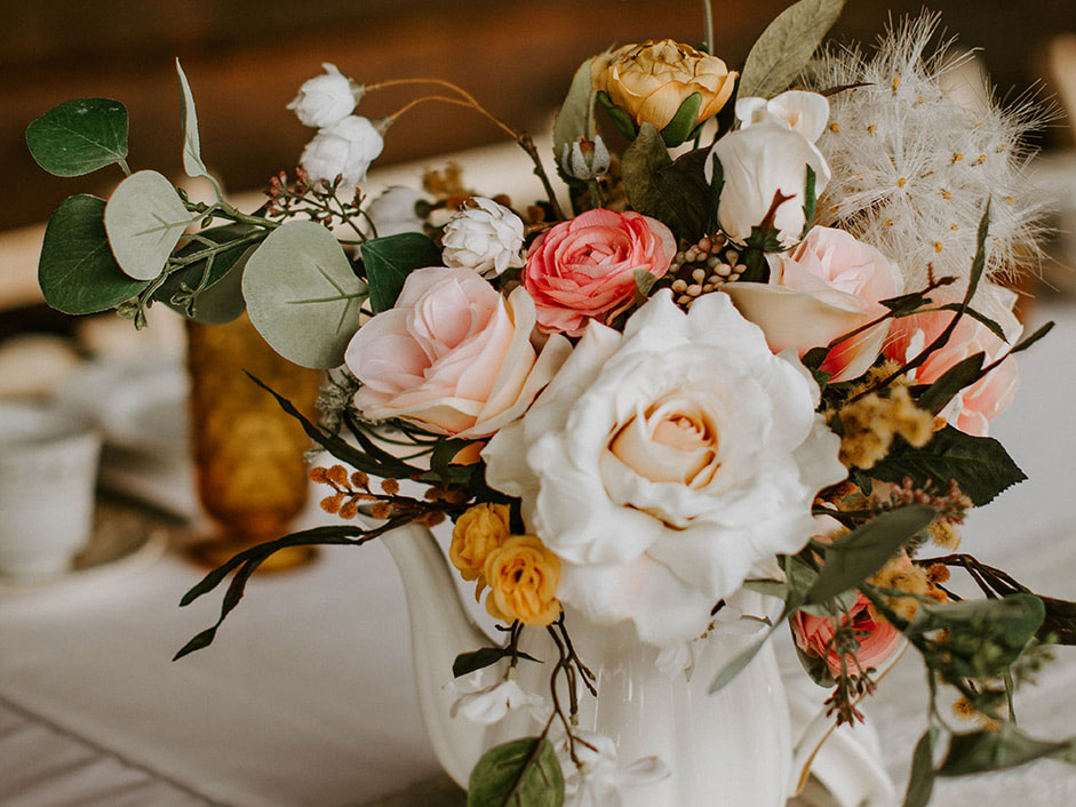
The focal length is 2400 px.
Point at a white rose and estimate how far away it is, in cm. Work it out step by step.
Position in the image: (667, 463)
Edge pixels: (564, 599), (765, 343)
Size in pixels = sqrt((765 - 564)^2 + (599 - 343)^2) = 325 px
Actual size: about 11.3 cm
Distance = focal length * actual size / size in pixels = 2400 * 11.3 / 325 = 83.4 cm
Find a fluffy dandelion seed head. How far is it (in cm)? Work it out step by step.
Position in the image: (926, 158)
Edge pixels: (850, 48), (1003, 271)
Size in pixels = sqrt((1003 - 850)^2 + (271 - 48)^2) = 270 px
Actual size: about 10.4 cm
Distance = focal length * actual size / size in pixels = 2400 * 10.4 / 270 = 92.4 cm
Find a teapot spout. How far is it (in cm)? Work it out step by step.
Position in the image: (438, 646)
Edge pixels: (415, 526), (463, 785)
Size in pixels = sqrt((463 - 415)^2 + (785 - 526)^2) = 263 px
Actual size: about 10.7 cm
Distance = focal length * actual size / size in pixels = 2400 * 10.7 / 263 = 97.6 cm
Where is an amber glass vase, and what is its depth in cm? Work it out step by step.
Position in the image: (246, 439)
Edge pixels: (238, 317), (262, 567)
Size in pixels = sqrt((262 - 238)^2 + (567 - 317)^2) = 251 px
Actual size: about 13.8 cm
Distance = focal length * actual size / size in pixels = 2400 * 13.8 / 251 = 132.0 cm
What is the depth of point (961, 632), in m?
0.829
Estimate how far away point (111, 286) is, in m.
0.906
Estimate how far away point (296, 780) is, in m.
1.076
